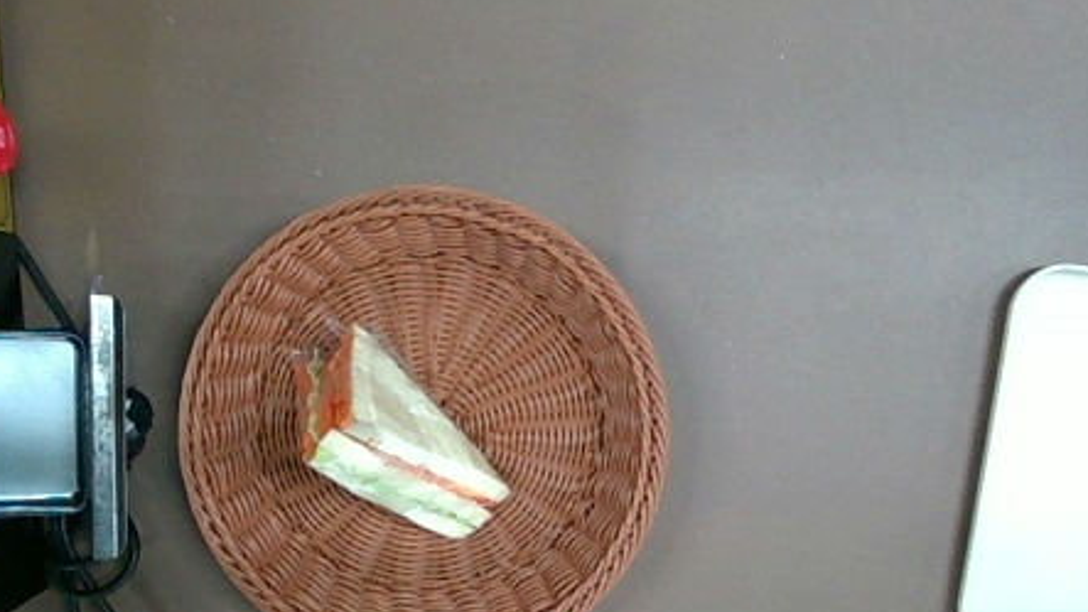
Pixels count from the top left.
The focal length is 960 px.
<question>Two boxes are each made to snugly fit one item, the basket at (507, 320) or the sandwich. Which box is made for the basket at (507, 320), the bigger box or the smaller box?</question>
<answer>the bigger box</answer>
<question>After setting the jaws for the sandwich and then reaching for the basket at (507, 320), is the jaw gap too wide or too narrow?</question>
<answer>too narrow</answer>
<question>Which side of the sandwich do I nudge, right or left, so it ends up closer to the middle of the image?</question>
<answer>left</answer>
